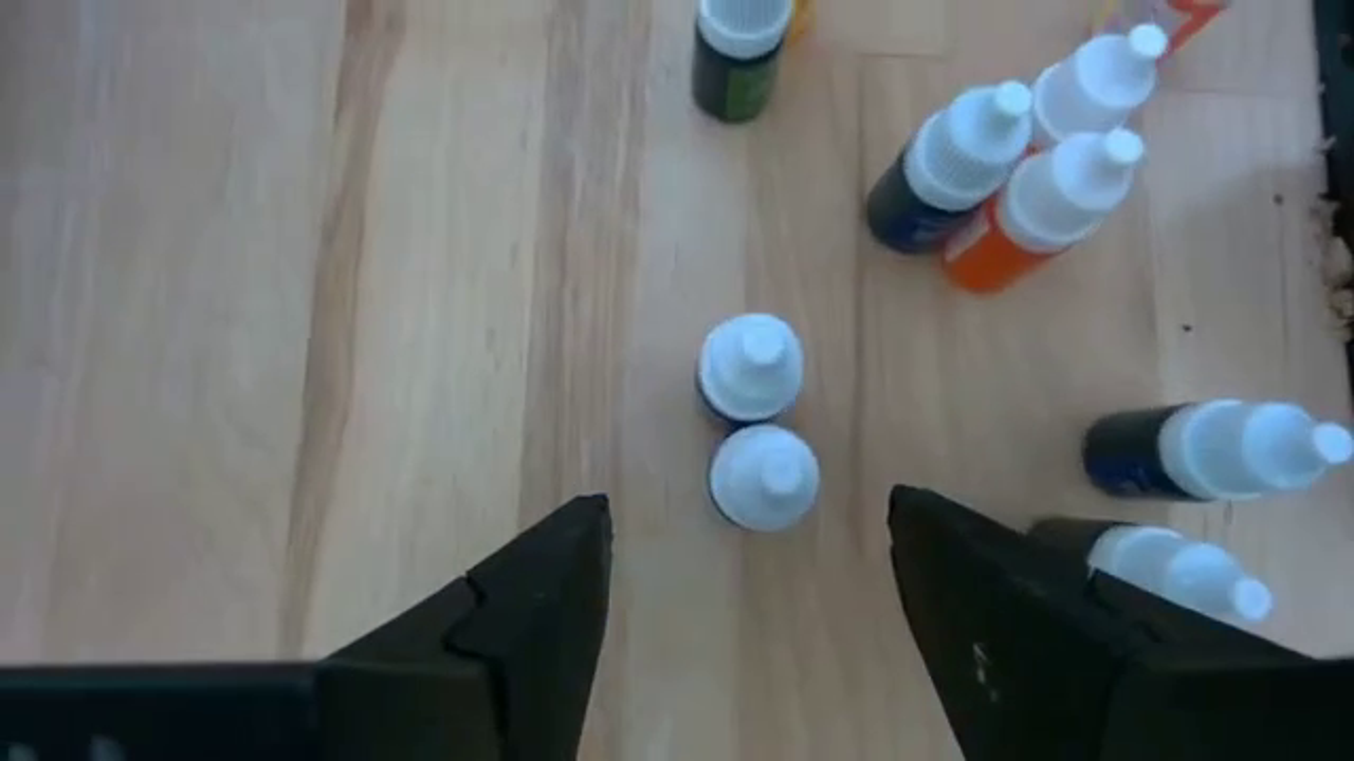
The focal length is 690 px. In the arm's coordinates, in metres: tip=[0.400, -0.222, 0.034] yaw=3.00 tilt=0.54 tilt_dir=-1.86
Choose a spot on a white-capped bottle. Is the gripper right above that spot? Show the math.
White-capped bottle: pixel (946, 172)
Spot straight below the gripper: (745, 508)
Error right in the image: about 0.037 m
Error up in the image: about 0.059 m
Image right, in the arm's axes = (cos(yaw), sin(yaw)) = (cos(3.00), sin(3.00)) = (-0.990, 0.141)
Image up, in the arm's axes = (-sin(yaw), cos(yaw)) = (-0.141, -0.990)
Move = error right * image right + error up * image up = 0.037 * (-0.990, 0.141) + 0.059 * (-0.141, -0.990) = (-0.045, -0.053) m
Target = tip + move = (0.400, -0.222) + (-0.045, -0.053) = (0.355, -0.275) m
Length of the move = sqrt((-0.045)^2 + (-0.053)^2) = 0.070 m
Lined up (within 0.02 m)? 0.070 >= 0.02, so no
